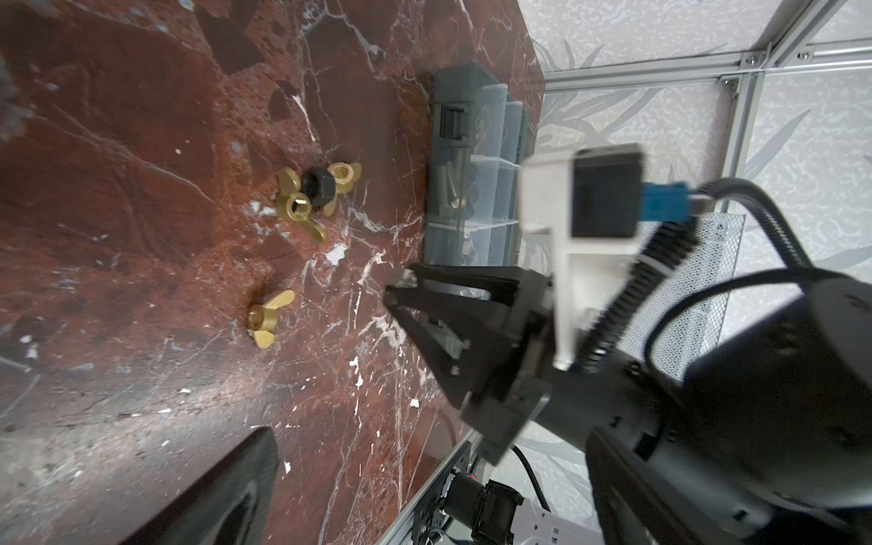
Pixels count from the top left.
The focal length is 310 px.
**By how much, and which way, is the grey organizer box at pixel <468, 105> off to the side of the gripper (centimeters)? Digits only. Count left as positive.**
-3.4

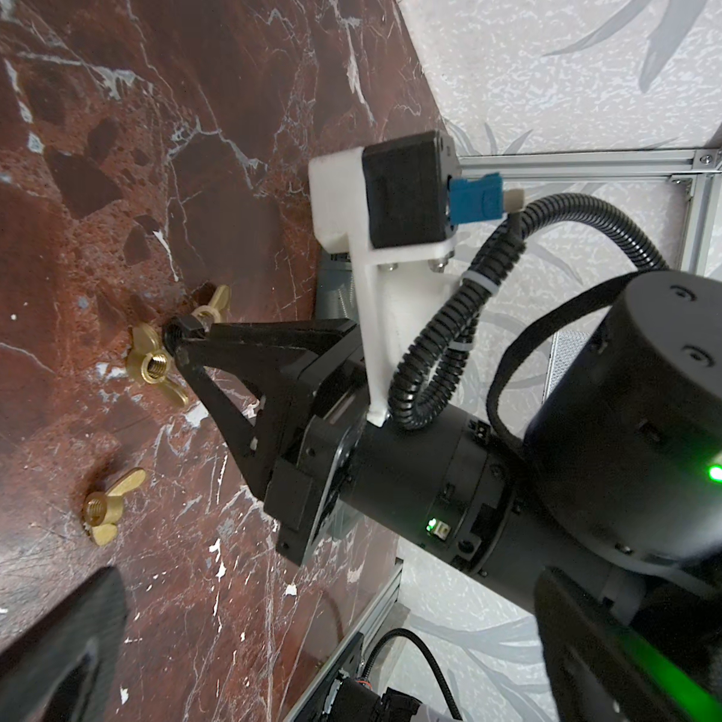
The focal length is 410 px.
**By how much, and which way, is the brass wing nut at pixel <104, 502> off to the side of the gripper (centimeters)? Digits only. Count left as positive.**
10.6

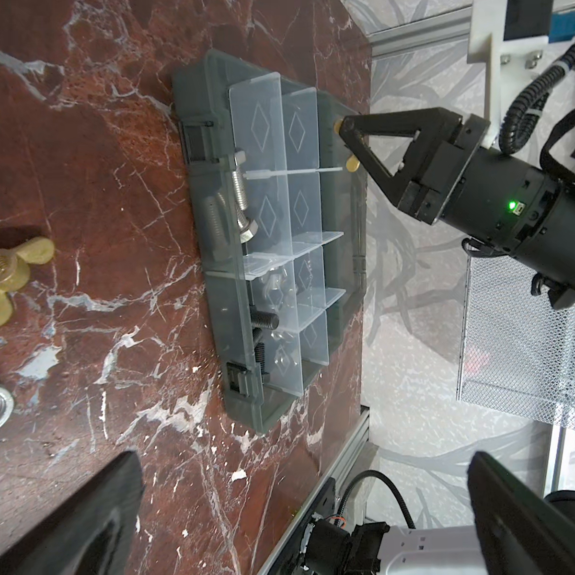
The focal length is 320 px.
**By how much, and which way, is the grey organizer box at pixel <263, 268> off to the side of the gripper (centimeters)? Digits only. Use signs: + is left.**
3.6

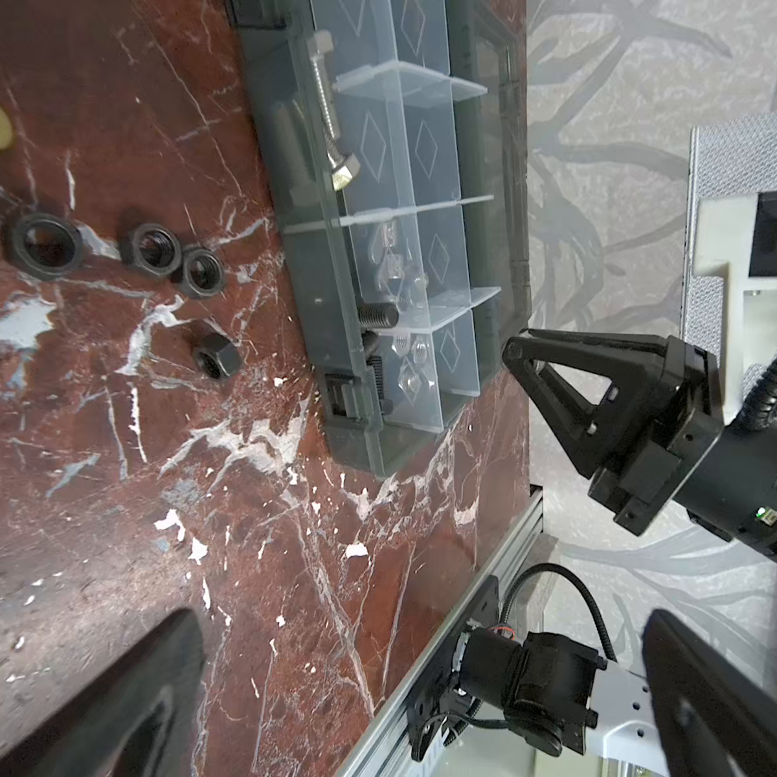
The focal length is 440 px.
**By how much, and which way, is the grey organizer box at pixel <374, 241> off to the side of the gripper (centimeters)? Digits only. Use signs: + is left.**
3.3

